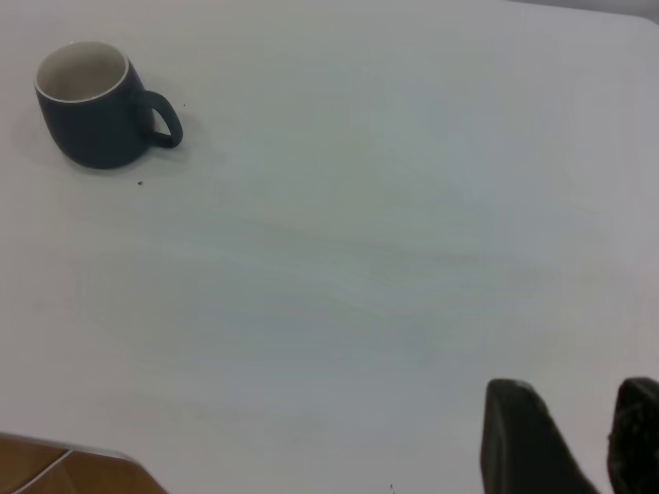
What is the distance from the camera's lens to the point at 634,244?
0.538 metres

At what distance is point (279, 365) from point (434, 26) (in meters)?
0.416

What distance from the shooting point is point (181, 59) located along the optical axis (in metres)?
0.656

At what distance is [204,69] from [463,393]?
16.25 inches

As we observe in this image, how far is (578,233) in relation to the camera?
0.545m

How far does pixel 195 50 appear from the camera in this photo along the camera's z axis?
662 millimetres

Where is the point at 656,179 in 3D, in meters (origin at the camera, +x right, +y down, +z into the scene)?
(0.302, -0.066, 0.574)

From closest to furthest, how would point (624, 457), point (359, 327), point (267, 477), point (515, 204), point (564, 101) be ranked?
1. point (624, 457)
2. point (267, 477)
3. point (359, 327)
4. point (515, 204)
5. point (564, 101)

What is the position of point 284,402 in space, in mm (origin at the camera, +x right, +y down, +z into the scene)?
(-29, 113, 468)

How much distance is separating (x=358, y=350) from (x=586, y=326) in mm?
181

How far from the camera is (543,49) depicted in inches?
26.02

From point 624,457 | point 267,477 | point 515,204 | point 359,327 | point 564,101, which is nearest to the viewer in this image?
point 624,457

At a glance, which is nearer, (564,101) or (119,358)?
(119,358)

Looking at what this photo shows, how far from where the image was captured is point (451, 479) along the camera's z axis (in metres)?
0.440

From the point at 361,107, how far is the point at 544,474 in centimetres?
56.2

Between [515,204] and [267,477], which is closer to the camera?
[267,477]

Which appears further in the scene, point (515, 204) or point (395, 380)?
point (515, 204)

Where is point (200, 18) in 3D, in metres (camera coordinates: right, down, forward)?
(-0.135, -0.256, 0.689)

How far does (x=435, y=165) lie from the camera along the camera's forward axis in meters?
0.584

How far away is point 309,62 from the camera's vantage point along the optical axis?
65.4 centimetres

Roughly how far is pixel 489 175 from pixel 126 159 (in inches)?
13.08

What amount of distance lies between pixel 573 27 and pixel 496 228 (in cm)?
28.3

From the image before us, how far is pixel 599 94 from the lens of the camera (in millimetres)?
628
